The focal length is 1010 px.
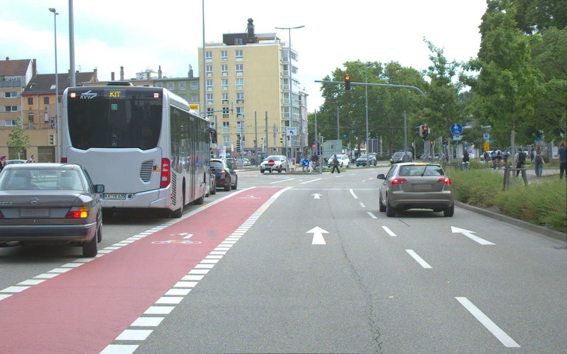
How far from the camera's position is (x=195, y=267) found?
46.3 feet

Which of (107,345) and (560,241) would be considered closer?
(107,345)

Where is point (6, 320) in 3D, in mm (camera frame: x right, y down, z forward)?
(-2573, 1366, 9456)

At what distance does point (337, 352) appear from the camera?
7970 millimetres

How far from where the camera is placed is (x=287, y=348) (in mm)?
8229

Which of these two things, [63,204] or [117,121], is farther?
[117,121]

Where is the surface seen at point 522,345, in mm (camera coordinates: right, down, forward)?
(1967, 1400, 8269)

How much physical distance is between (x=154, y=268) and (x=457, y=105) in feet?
94.7

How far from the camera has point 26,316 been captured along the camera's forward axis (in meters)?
9.67

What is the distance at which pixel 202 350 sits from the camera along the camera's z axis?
26.4 feet

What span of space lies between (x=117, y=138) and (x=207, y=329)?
1455 cm

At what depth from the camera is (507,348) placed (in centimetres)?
813

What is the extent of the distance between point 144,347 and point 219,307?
2242mm

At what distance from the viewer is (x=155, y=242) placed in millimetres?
18358

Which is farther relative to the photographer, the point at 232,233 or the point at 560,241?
the point at 232,233

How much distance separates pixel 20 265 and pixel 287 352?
24.0 feet

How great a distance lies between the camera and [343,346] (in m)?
8.30

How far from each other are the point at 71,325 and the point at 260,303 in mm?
2259

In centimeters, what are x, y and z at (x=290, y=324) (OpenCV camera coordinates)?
(8, 139, 935)

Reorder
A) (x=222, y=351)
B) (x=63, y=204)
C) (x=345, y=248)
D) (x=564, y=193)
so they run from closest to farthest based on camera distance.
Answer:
(x=222, y=351) < (x=63, y=204) < (x=345, y=248) < (x=564, y=193)

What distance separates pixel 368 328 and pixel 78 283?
447cm

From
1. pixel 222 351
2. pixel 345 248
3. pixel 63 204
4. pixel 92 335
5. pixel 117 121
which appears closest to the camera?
pixel 222 351

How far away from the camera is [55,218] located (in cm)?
1425
